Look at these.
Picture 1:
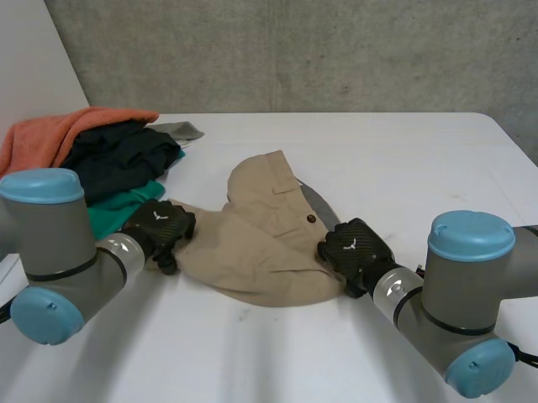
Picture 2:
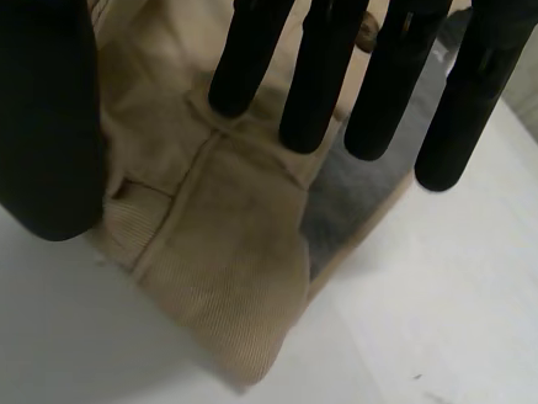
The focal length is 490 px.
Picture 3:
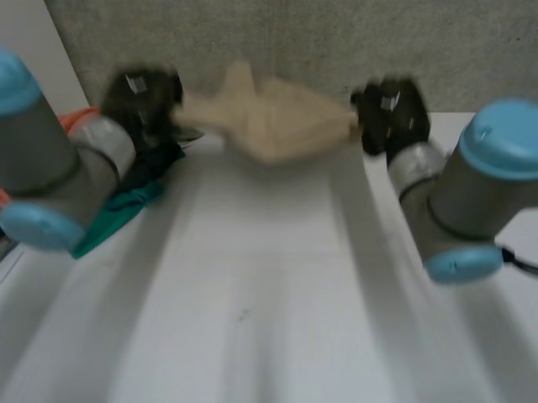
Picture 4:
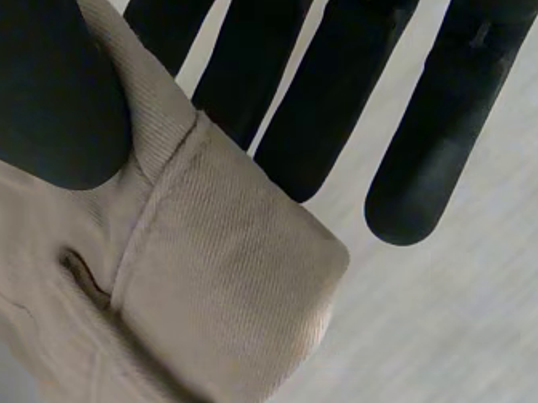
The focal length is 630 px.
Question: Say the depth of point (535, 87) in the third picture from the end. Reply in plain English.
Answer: The z-distance from the camera to point (535, 87) in the third picture from the end is 0.609 m.

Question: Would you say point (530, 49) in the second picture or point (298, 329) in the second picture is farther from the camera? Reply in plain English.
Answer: Of point (530, 49) in the second picture and point (298, 329) in the second picture, the one sitting further away is point (530, 49) in the second picture.

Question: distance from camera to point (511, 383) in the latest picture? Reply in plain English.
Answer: Point (511, 383) in the latest picture has a depth from the camera of 0.552 m.

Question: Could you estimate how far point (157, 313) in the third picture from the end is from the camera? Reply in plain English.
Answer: The distance from the camera to point (157, 313) in the third picture from the end is 0.258 m.

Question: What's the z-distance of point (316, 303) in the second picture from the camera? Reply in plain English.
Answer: The camera depth at point (316, 303) in the second picture is 0.311 m.

